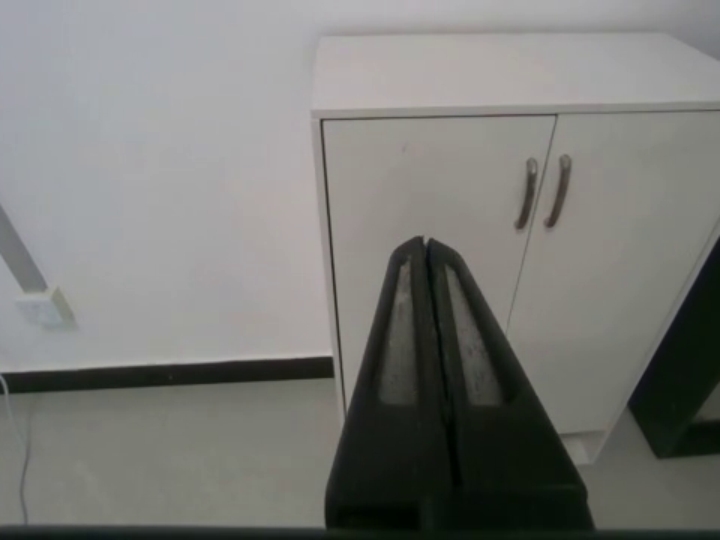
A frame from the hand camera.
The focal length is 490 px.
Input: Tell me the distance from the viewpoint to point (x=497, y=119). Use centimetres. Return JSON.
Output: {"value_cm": 49.3}
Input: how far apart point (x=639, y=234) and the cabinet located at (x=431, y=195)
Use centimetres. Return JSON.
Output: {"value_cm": 28.2}
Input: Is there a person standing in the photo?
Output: No, there is no person in the photo.
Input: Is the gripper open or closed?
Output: The gripper is closed.
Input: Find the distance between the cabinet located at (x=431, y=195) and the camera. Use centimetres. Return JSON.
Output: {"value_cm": 54.5}
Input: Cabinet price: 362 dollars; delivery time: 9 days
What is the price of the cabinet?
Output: The price of the cabinet is 362 dollars.
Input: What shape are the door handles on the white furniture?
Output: The door handles are long, slim and slightly curved.
